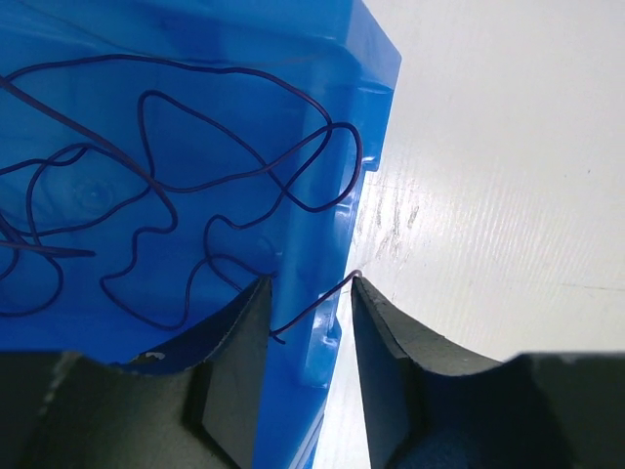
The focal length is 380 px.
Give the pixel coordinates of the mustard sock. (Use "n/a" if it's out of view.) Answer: n/a
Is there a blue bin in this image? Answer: Yep.
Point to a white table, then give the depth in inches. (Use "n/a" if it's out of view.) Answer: 508,176, 8.4 inches
